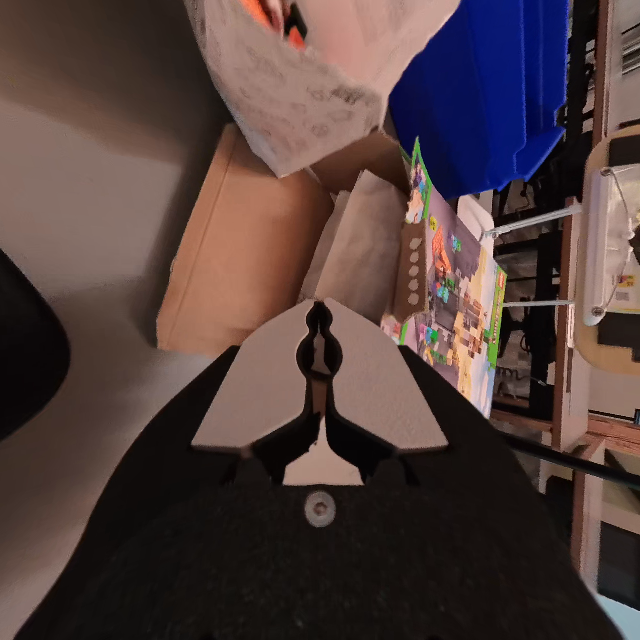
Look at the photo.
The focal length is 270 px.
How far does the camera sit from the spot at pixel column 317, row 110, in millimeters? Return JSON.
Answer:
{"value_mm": 121}
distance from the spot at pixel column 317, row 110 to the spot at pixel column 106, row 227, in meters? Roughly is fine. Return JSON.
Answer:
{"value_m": 0.14}
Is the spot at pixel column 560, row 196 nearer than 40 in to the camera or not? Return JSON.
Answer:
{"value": false}
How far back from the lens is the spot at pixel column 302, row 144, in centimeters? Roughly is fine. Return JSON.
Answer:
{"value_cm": 16}
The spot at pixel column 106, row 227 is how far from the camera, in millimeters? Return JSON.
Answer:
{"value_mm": 167}
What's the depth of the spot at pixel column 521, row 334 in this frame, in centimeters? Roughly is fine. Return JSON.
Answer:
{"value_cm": 281}
